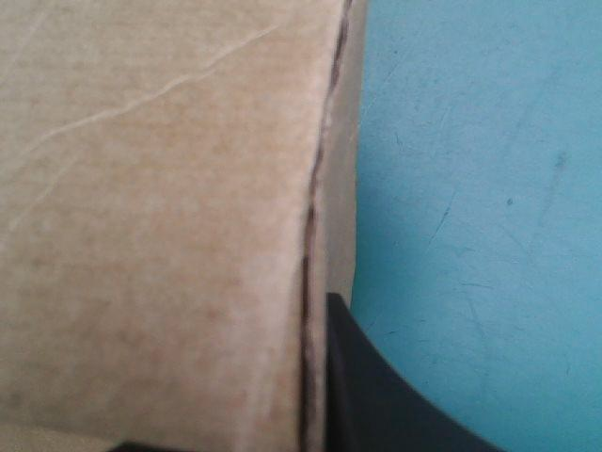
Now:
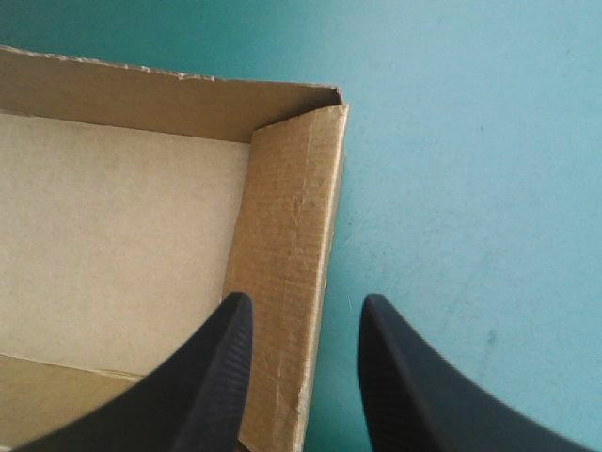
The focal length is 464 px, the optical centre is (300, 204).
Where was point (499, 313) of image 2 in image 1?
[568, 133]
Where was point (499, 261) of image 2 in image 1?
[570, 76]
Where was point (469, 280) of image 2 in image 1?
[535, 100]
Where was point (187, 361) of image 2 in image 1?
on the gripper
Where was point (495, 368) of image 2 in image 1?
[563, 193]
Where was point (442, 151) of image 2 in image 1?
out of view
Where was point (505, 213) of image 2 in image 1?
[577, 20]
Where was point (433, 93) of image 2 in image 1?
out of view
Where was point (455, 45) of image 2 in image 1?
out of view
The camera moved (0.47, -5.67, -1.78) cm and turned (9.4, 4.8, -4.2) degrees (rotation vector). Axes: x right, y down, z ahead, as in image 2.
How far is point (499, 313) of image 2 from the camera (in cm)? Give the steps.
Same point in image 1: (568, 133)
Lens distortion: small
With the camera's turn undone = (568, 133) rotated by (-9.4, -4.8, 4.2) degrees = (518, 228)
Parallax in y = 228 - 313 = -85 px
Pixels from centre = 228 - 204 = 24 px
Depth = (focal length · move down - pixels from centre · move ahead) / parallax = (464 · (-5.67) - 24 · (-1.78)) / (-85) = (-2630.88 - (-42.72)) / (-85) = -2588.16 / (-85) = 30.4 cm
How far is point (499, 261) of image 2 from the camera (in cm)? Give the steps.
Same point in image 1: (570, 76)
Lens distortion: small
With the camera's turn undone = (570, 76) rotated by (-9.4, -4.8, 4.2) degrees = (519, 176)
Parallax in y = 176 - 261 = -85 px
Pixels from centre = 176 - 204 = -28 px
Depth = (focal length · move down - pixels from centre · move ahead) / parallax = (464 · (-5.67) - (-28) · (-1.78)) / (-85) = (-2630.88 - 49.84) / (-85) = -2680.72 / (-85) = 31.5 cm
